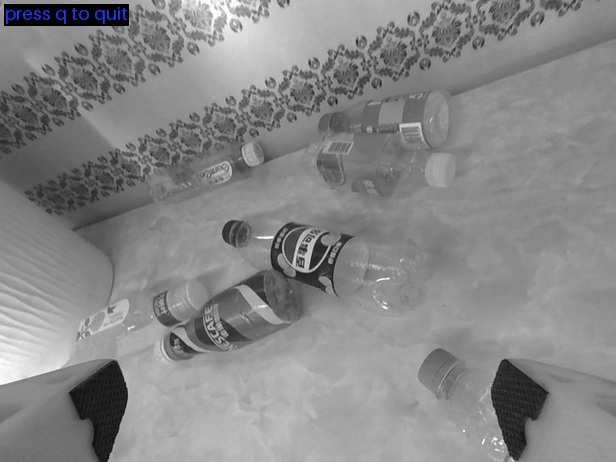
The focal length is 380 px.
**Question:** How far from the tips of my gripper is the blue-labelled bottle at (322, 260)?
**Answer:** Approximately 239 mm.

